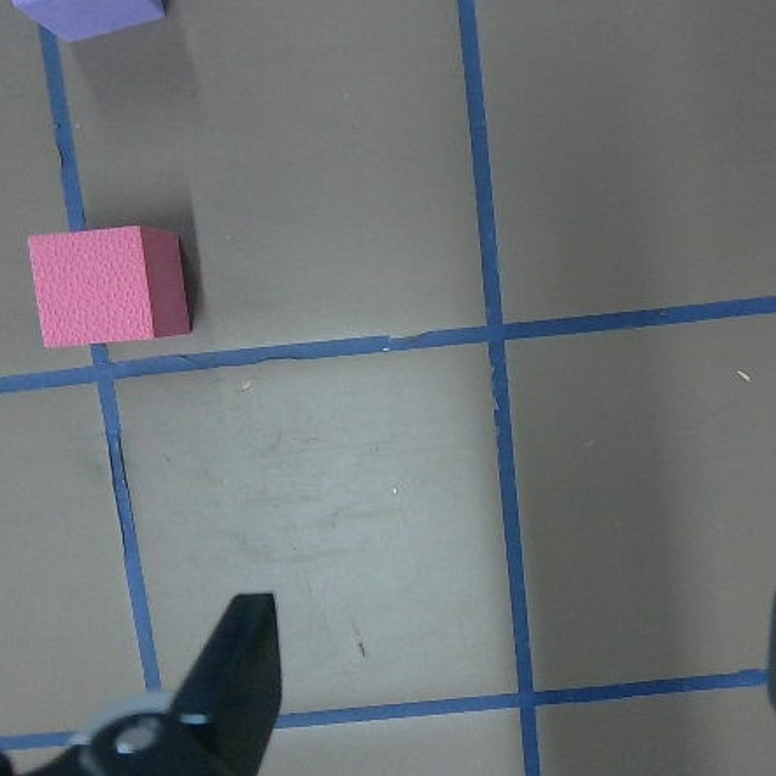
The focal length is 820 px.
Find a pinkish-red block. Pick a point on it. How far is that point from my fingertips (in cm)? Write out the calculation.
Where the fingertips would meet: at (523, 605), depth ≈ 15.9 cm
Pinkish-red block: at (109, 286), depth ≈ 43.0 cm
Ahead = object depth − fingertip depth = 43.0 − 15.9 = 27.1 cm
Right of the fingertips ≈ -19.8 cm
Down from the fingertips ≈ -10.2 cm
Straight-line distance = √(ahead² + right² + down²) = √(27.1² + (-19.8)² + (-10.2)²) = 35.1 cm
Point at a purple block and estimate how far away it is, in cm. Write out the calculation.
Position in the image: (74, 23)
Edge pixels: (27, 15), (163, 15)
Span in pixels = 163 − 27 = 136 px
Physical span ≈ 7.1 cm
Depth = focal length × physical span ÷ span in pixels = 820 × 7.1 ÷ 136 = 42.8 cm
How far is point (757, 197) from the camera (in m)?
0.48
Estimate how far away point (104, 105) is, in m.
0.47
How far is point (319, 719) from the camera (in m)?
0.54
